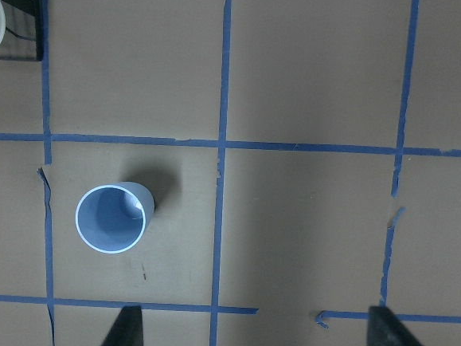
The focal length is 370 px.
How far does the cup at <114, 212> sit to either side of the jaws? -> Left: 0.165 m
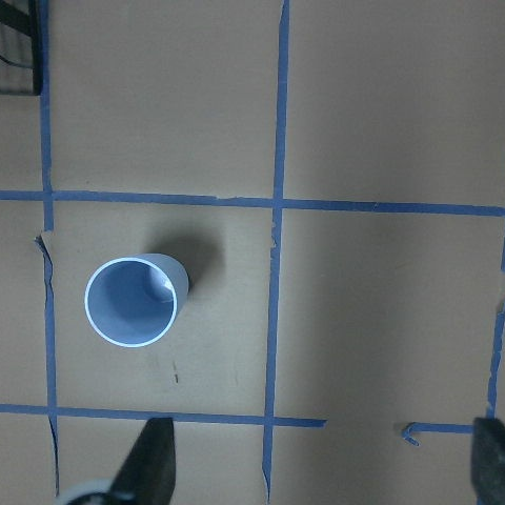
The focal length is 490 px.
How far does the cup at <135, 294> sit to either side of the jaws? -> Left: 0.167 m
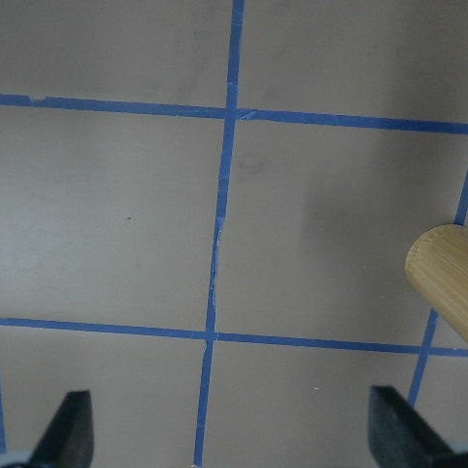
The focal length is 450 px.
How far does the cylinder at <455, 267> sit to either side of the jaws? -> Right: 0.214 m
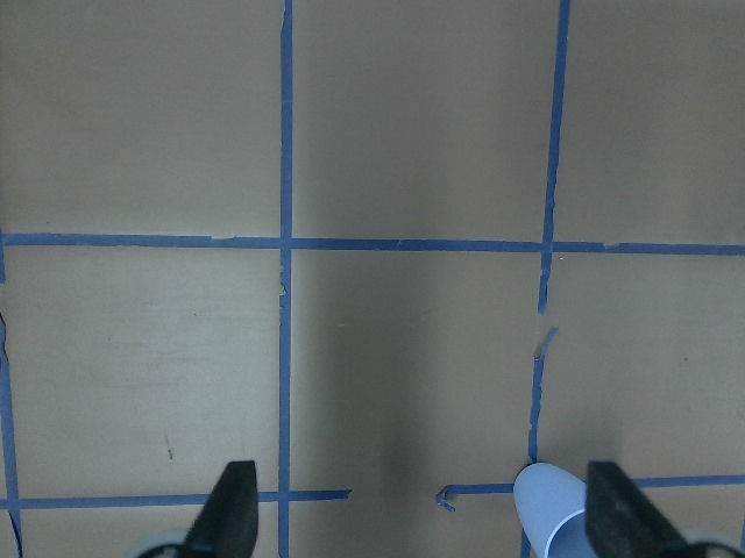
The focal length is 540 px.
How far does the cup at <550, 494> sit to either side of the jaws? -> Right: 0.138 m
